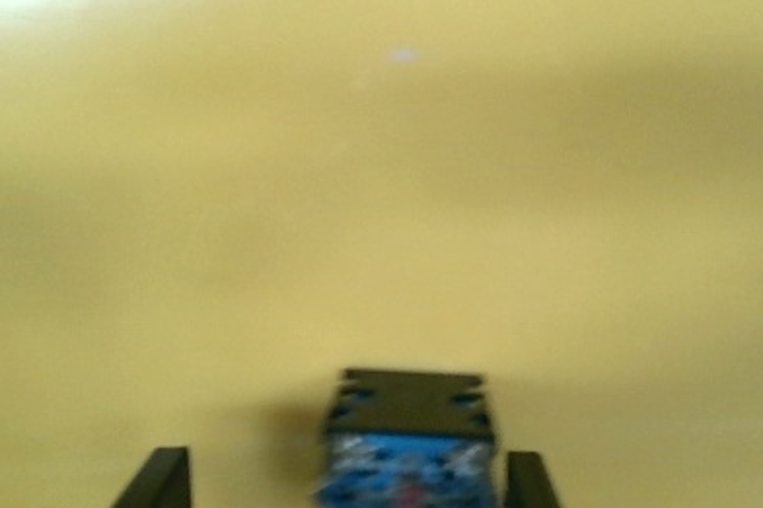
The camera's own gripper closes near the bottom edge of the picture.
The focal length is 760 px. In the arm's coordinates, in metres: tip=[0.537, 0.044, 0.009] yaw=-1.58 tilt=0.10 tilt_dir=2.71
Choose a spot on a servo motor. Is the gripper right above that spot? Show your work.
Servo motor: at (403, 483)
Going straight down, the gripper lands at: (354, 487)
Error right in the picture ≈ 0.011 m
Error up in the picture ≈ 0.008 m
Picture right, in the arm's axes = (cos(yaw), sin(yaw)) = (cos(-1.58), sin(-1.58)) = (-0.009, -1.000)
Picture up, in the arm's axes = (-sin(yaw), cos(yaw)) = (1.000, -0.009)
Move = error right × picture right + error up × picture up = 0.011 × (-0.009, -1.000) + 0.008 × (1.000, -0.009) = (0.008, -0.011) m
Target = tip + move = (0.537, 0.044) + (0.008, -0.011) = (0.545, 0.033) m
Distance to move = √(0.008² + (-0.011)²) = 0.014 m
Lined up (within 0.02 m)? 0.014 < 0.02, so yes
